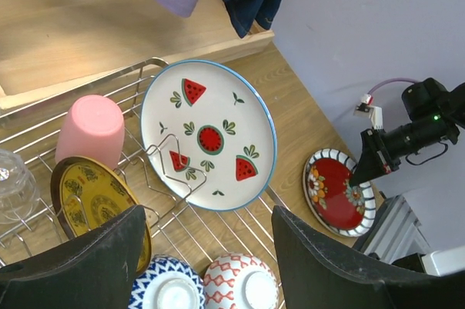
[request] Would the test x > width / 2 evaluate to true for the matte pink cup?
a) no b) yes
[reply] a) no
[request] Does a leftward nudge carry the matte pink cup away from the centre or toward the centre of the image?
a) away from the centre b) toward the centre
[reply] a) away from the centre
